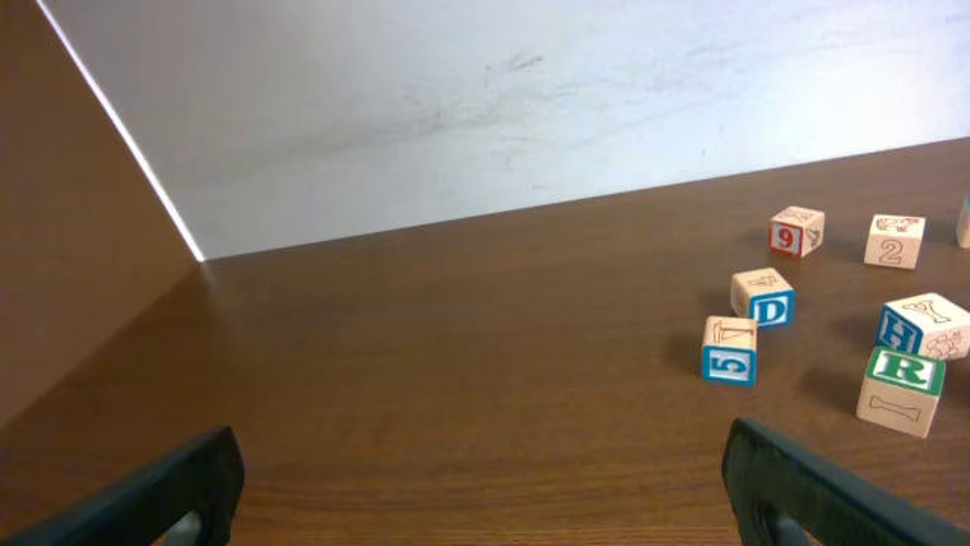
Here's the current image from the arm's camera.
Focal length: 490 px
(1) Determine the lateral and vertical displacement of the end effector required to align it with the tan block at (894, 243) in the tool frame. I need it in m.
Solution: right 0.304m, then down 0.066m
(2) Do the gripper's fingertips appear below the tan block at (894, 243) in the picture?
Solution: yes
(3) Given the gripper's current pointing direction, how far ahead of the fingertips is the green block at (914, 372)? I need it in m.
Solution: 0.136m
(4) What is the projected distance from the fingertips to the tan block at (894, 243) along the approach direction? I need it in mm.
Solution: 265mm
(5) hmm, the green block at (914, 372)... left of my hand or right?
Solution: right
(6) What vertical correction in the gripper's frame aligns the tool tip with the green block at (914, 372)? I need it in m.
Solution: down 0.086m
